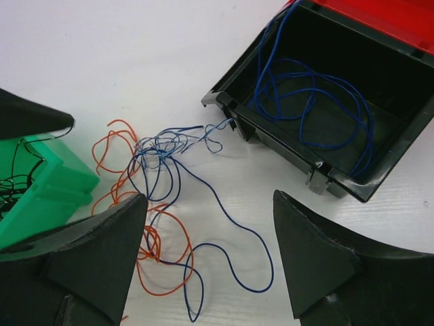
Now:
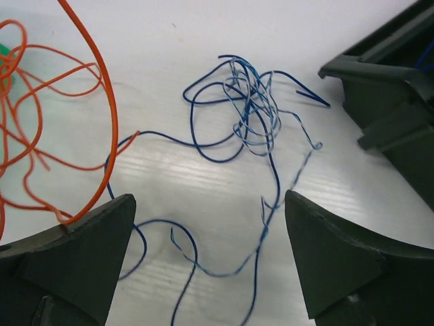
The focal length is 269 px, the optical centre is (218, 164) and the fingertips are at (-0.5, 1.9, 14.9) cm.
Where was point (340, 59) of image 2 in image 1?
[207, 93]
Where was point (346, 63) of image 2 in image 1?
[208, 95]
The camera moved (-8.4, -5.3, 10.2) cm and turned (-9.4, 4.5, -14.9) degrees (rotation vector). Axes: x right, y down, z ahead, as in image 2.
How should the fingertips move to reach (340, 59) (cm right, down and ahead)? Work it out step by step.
Match in image 1: (207, 93)
Lens distortion: small
With the camera's turn undone = (207, 93) rotated by (9.4, -4.5, 14.9) degrees = (210, 40)
Parallax in x = 210 - 340 = -130 px
Pixels from centre = 210 - 218 = -8 px
Depth = (focal length × move right - pixels from centre × move ahead) / parallax = (269 × (-8.4) - (-8) × 10.2) / (-130) = (-2259.6 - (-81.6)) / (-130) = -2178 / (-130) = 16.8 cm
Right of the camera ≈ 7.7 cm
Down from the camera ≈ -6.7 cm
From the fingertips = (right, down, depth) - fingertips = (7.7, -6.7, 16.8) - (-0.5, 1.9, 14.9) = (8.2, -8.6, 1.9) cm
Would the fingertips close on that exact spot? no
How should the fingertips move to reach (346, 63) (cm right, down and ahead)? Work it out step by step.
Match in image 1: (208, 95)
Lens distortion: small
With the camera's turn undone = (208, 95) rotated by (9.4, -4.5, 14.9) degrees = (211, 42)
Parallax in x = 211 - 346 = -135 px
Pixels from centre = 211 - 218 = -7 px
Depth = (focal length × move right - pixels from centre × move ahead) / parallax = (269 × (-8.4) - (-7) × 10.2) / (-135) = (-2259.6 - (-71.4)) / (-135) = -2188.2 / (-135) = 16.2 cm
Right of the camera = (x - centre x) × depth / focal length = (346 - 218) × 16.2 / 269 = 7.7 cm
Down from the camera = (y - centre y) × depth / focal length = (63 - 164) × 16.2 / 269 = -6.1 cm
From the fingertips = (right, down, depth) - fingertips = (7.7, -6.1, 16.2) - (-0.5, 1.9, 14.9) = (8.2, -8.0, 1.3) cm
Would the fingertips close on that exact spot? no
